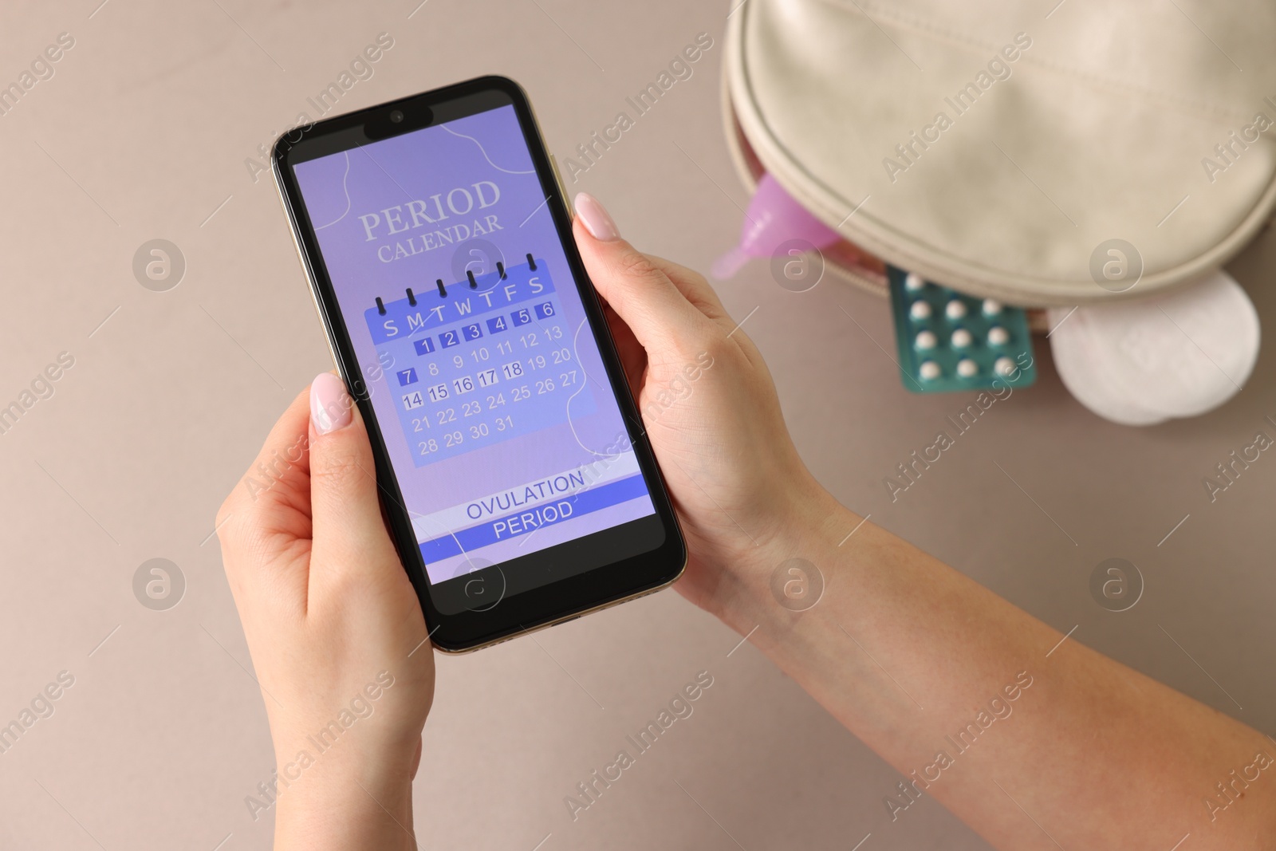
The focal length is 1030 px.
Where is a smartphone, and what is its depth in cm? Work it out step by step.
Pixel: (476, 363)
Edge pixels: (384, 108), (568, 618)
Span in the image = sqrt((568 - 384)**2 + (618 - 108)**2) = 542 px
True span ~ 14.1 cm
Depth = focal length * true span / span in the image = 1030 * 14.1 / 542 = 26.8 cm
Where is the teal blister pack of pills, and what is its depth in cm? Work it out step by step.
Pixel: (957, 338)
Edge pixels: (891, 306), (1035, 372)
Span in the image = sqrt((1035 - 891)**2 + (372 - 306)**2) = 158 px
True span ~ 5.4 cm
Depth = focal length * true span / span in the image = 1030 * 5.4 / 158 = 35.2 cm
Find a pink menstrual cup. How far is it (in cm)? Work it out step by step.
Pixel: (772, 229)
Edge pixels: (711, 269), (807, 210)
Span in the image = sqrt((807 - 711)**2 + (269 - 210)**2) = 113 px
True span ~ 3.9 cm
Depth = focal length * true span / span in the image = 1030 * 3.9 / 113 = 35.5 cm
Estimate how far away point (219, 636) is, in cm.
35.4
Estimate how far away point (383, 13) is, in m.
0.396
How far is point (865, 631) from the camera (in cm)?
28.7
